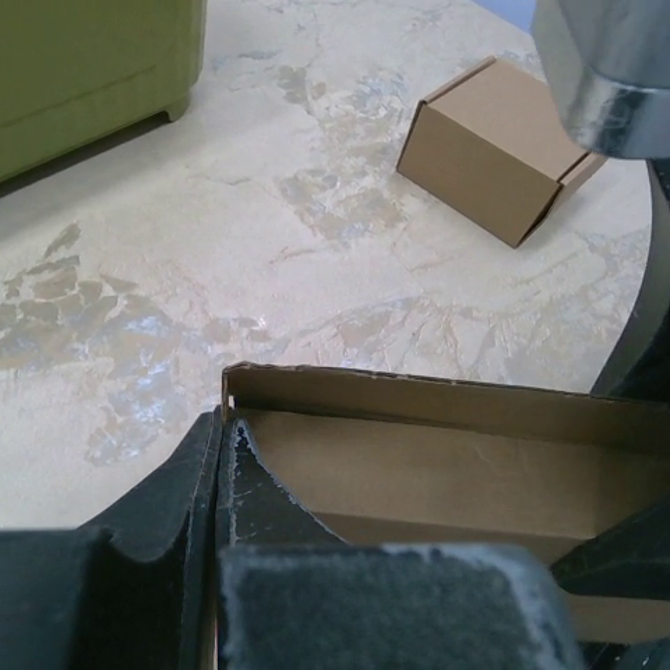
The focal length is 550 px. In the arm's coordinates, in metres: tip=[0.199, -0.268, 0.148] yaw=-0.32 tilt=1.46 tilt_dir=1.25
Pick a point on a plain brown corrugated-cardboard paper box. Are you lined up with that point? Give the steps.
Plain brown corrugated-cardboard paper box: pixel (489, 147)
Where the gripper would land, going straight down: (215, 555)
Offset right in the picture ≈ 0.173 m
Offset up in the picture ≈ 0.249 m
Picture right, in the arm's axes = (cos(yaw), sin(yaw)) = (cos(-0.32), sin(-0.32)) = (0.949, -0.315)
Picture up, in the arm's axes = (-sin(yaw), cos(yaw)) = (0.315, 0.949)
Move = offset right × picture right + offset up × picture up = 0.173 × (0.949, -0.315) + 0.249 × (0.315, 0.949) = (0.243, 0.182) m
Goal = tip + move = (0.199, -0.268) + (0.243, 0.182) = (0.442, -0.086) m
Distance to move = √(0.243² + 0.182²) = 0.304 m
Lined up (within 0.02 m)? 0.304 ≥ 0.02, so no
